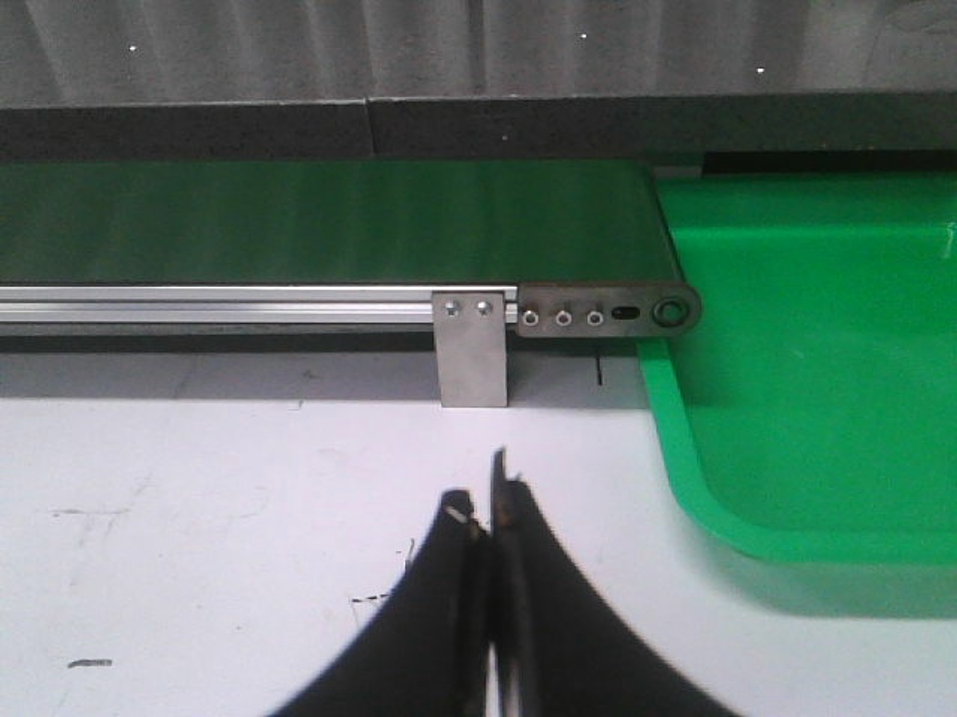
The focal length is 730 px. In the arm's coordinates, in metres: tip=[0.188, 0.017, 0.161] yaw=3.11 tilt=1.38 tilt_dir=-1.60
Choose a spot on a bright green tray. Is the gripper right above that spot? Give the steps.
Bright green tray: pixel (805, 404)
Where the gripper would land: below the image
Error right in the image ≈ 0.150 m
Error up in the image ≈ 0.210 m
Image right, in the arm's axes = (cos(yaw), sin(yaw)) = (cos(3.11), sin(3.11)) = (-1.000, 0.032)
Image up, in the arm's axes = (-sin(yaw), cos(yaw)) = (-0.032, -1.000)
Move = error right · image right + error up · image up = 0.150 · (-1.000, 0.032) + 0.210 · (-0.032, -1.000) = (-0.157, -0.205) m
Target = tip + move = (0.188, 0.017) + (-0.157, -0.205) = (0.031, -0.188) m
Distance to move = √((-0.157)² + (-0.205)²) = 0.258 m
Lined up (within 0.02 m)? 0.258 ≥ 0.02, so no
